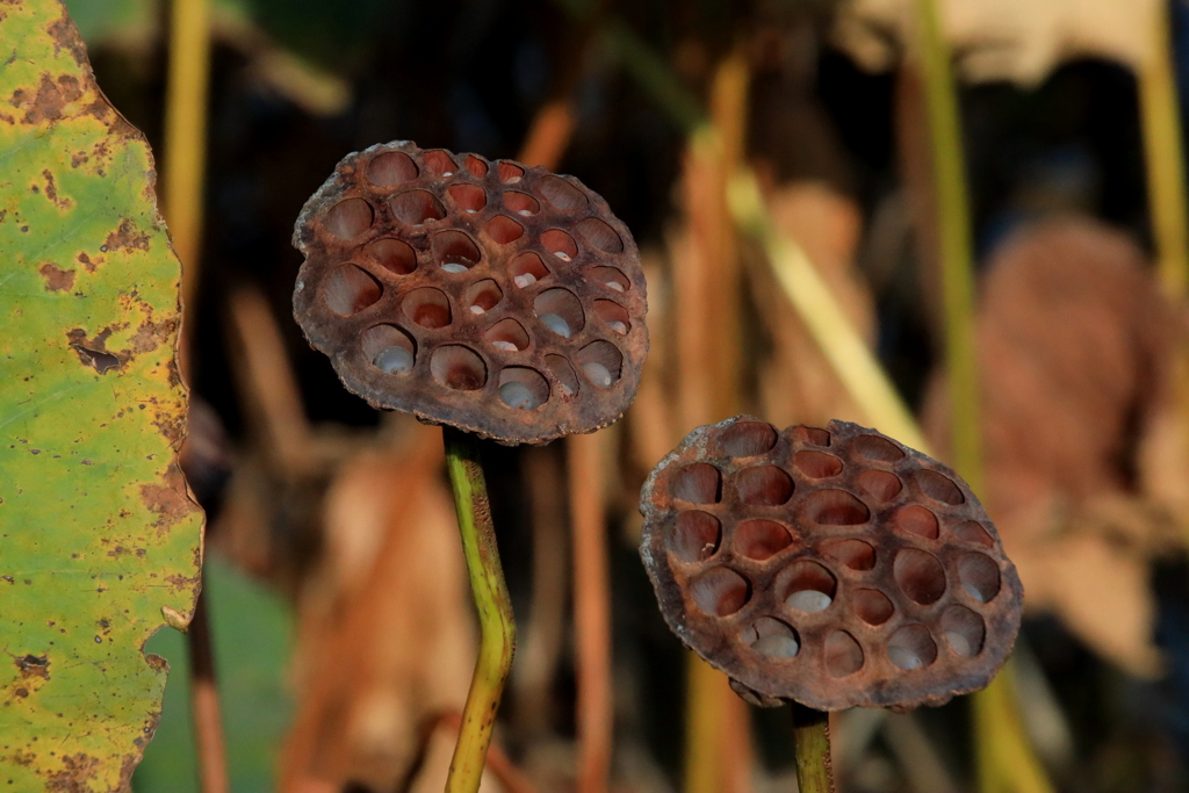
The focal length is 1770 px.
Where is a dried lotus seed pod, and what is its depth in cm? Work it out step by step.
Location: (827, 566)
Opposite edges: (641, 498), (1011, 634)
Apparent size = √((1011 − 641)² + (634 − 498)²) = 394 px
Real size ≈ 9.7 cm
Depth = focal length × real size / apparent size = 1770 × 9.7 / 394 = 43.6 cm
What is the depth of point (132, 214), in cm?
50.8
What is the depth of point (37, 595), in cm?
51.5
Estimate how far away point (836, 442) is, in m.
0.461
